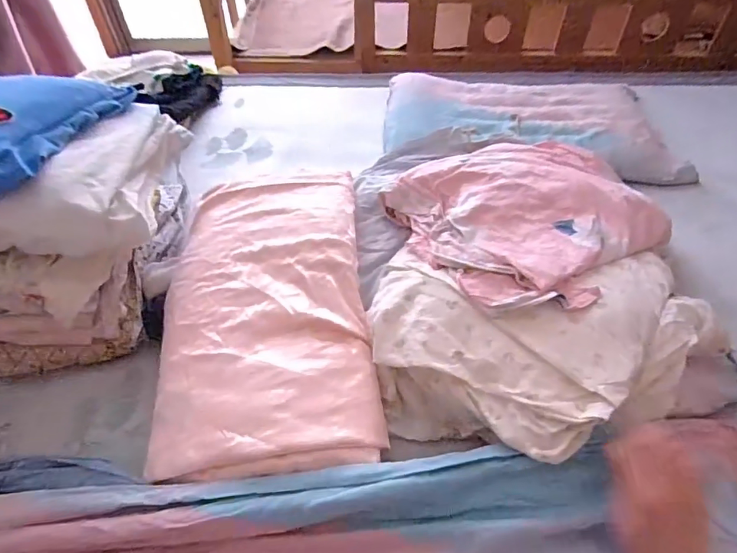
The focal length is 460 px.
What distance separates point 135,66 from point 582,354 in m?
1.176

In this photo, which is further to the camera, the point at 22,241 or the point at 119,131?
the point at 119,131

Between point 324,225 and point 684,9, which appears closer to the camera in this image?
point 324,225

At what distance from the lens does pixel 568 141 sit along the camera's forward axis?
3.150 ft

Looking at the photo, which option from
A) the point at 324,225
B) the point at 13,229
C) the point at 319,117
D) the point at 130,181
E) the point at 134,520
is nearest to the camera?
the point at 134,520

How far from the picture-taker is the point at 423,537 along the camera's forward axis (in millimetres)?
500

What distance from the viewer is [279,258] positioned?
691 millimetres

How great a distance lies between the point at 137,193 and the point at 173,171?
1.448 ft

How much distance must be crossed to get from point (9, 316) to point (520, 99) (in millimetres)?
1084

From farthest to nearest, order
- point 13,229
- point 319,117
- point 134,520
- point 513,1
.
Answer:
point 513,1
point 319,117
point 13,229
point 134,520

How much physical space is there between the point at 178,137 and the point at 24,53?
6.194 ft

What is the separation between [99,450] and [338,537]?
34.8 cm

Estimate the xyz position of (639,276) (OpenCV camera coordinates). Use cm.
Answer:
(37.2, 0.0, 63.3)

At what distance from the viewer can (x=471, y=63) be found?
1499 millimetres

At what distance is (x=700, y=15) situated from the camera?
1386mm

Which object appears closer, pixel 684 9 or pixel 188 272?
pixel 188 272

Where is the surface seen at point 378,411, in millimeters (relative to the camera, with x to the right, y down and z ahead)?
(13, 171, 585)

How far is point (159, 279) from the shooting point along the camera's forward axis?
2.419 feet

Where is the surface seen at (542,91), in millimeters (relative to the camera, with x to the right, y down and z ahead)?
(416, -442, 1101)

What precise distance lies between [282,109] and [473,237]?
797mm

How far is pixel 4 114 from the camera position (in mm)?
576

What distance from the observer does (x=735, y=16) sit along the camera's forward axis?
1.383 m

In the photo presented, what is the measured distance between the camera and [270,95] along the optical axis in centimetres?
128.4
